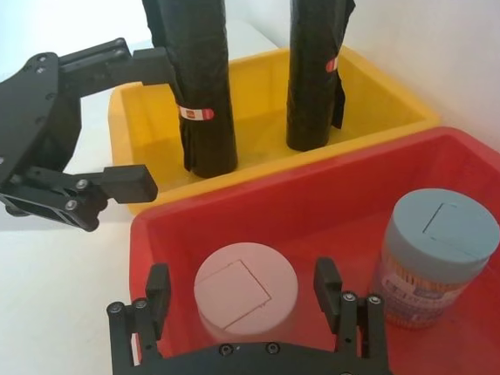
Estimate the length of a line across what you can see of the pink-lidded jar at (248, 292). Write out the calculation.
Physical span ≈ 4.8 cm
Endpoints: (194, 292), (297, 292)
Span in the image = 297 - 194 = 103 px
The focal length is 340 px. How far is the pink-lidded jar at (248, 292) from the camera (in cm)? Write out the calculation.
Depth = focal length × physical span / span in the image = 340 × 4.8 / 103 = 15.8 cm
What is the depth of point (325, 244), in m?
0.26
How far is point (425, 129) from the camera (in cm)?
24.4
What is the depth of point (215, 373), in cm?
10.9
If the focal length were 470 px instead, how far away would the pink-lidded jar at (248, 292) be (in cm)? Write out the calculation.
Depth = focal length × physical span / span in the image = 470 × 4.8 / 103 = 21.9 cm
